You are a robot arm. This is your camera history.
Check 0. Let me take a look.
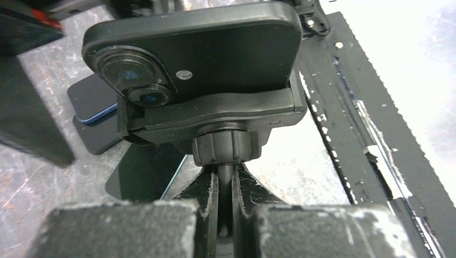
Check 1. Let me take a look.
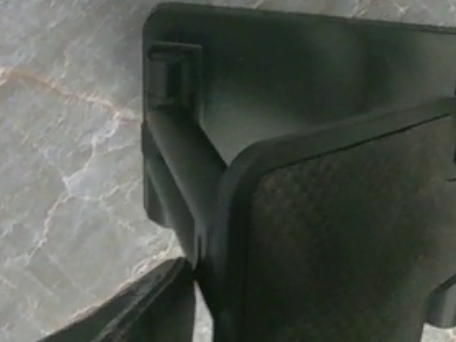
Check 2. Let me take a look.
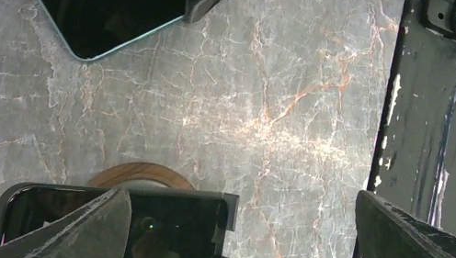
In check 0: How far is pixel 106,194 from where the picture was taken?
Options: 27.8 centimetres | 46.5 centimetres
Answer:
27.8 centimetres
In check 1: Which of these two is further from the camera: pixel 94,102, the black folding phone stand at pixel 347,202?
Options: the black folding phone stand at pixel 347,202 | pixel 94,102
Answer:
pixel 94,102
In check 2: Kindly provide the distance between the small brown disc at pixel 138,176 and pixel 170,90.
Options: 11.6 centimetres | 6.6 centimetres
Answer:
6.6 centimetres
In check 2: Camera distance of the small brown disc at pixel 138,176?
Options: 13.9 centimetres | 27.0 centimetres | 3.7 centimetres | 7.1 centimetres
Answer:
27.0 centimetres
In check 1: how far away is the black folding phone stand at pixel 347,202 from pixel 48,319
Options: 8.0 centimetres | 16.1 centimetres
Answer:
16.1 centimetres
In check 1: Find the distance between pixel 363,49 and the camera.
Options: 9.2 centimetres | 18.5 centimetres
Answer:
18.5 centimetres
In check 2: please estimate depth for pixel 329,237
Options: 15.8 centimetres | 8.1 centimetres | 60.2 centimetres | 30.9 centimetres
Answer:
30.9 centimetres
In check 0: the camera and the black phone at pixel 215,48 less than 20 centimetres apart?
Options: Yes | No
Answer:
Yes
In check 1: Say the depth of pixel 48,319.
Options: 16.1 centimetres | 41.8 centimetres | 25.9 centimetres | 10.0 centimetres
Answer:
25.9 centimetres
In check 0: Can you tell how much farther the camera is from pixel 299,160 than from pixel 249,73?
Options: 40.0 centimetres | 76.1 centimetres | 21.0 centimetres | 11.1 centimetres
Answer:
21.0 centimetres
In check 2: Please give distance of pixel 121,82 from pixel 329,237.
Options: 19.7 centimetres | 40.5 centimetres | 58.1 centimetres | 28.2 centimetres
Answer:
19.7 centimetres
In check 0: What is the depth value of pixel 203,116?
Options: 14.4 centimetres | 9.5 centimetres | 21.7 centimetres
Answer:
9.5 centimetres
